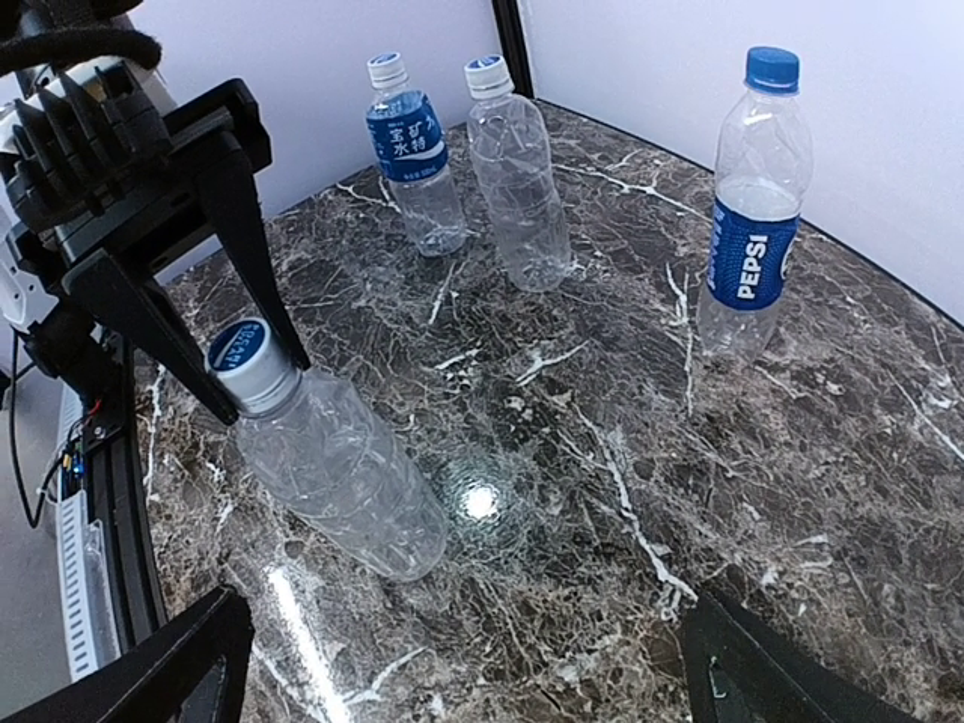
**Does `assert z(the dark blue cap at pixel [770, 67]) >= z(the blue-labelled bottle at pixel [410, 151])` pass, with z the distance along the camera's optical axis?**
No.

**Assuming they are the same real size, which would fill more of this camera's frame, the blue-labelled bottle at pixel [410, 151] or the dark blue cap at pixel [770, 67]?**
The dark blue cap.

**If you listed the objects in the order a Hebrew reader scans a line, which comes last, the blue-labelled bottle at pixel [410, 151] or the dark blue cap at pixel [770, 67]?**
The blue-labelled bottle.

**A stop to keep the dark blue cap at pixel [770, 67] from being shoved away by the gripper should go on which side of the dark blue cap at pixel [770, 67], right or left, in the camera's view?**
Right.

